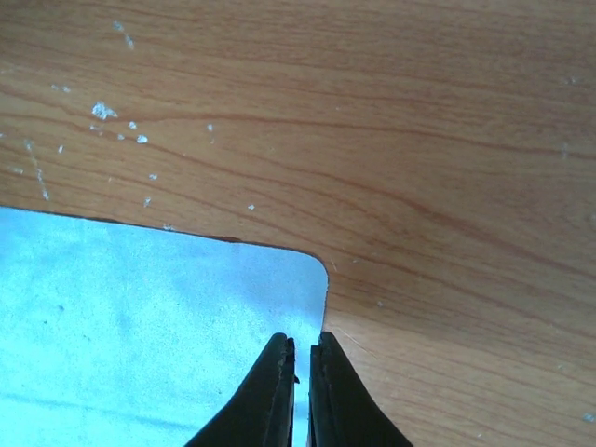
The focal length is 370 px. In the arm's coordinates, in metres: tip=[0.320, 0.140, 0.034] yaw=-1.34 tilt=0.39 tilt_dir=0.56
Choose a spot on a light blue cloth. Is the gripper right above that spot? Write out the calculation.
Light blue cloth: pixel (140, 307)
Spot straight below the gripper: (313, 311)
Gap right in the image: about -0.063 m
Gap up in the image: about -0.002 m
Image right, in the arm's axes = (cos(yaw), sin(yaw)) = (cos(-1.34), sin(-1.34)) = (0.229, -0.973)
Image up, in the arm's axes = (-sin(yaw), cos(yaw)) = (0.973, 0.229)
Move = gap right * image right + gap up * image up = -0.063 * (0.229, -0.973) + (-0.002) * (0.973, 0.229) = (-0.016, 0.061) m
Target = tip + move = (0.320, 0.140) + (-0.016, 0.061) = (0.304, 0.201) m
Distance to move = sqrt((-0.016)^2 + 0.061^2) = 0.063 m
Lined up (within 0.02 m)? 0.063 >= 0.02, so no
